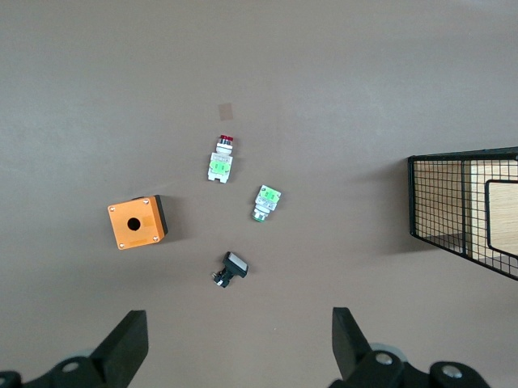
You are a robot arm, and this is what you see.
How far should I advance the hand so its fingertips are level with the orange box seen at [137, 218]?

35.8 cm.

To center the gripper on the orange box, go left or right?

Left.

